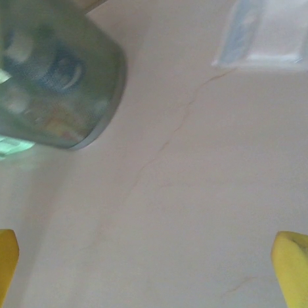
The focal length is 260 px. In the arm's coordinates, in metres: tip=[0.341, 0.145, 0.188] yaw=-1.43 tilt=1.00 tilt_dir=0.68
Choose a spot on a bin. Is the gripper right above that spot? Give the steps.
Bin: at (63, 78)
Spot straight below the gripper: (268, 244)
Error right in the picture ≈ -0.183 m
Error up in the picture ≈ 0.190 m
Picture right, in the arm's axes = (cos(yaw), sin(yaw)) = (cos(-1.43), sin(-1.43)) = (0.140, -0.990)
Picture up, in the arm's axes = (-sin(yaw), cos(yaw)) = (0.990, 0.140)
Move = error right × picture right + error up × picture up = -0.183 × (0.140, -0.990) + 0.190 × (0.990, 0.140) = (0.162, 0.208) m
Goal = tip + move = (0.341, 0.145) + (0.162, 0.208) = (0.503, 0.353) m
Length of the move = √(0.162² + 0.208²) = 0.264 m
Lined up (within 0.02 m)? 0.264 ≥ 0.02, so no
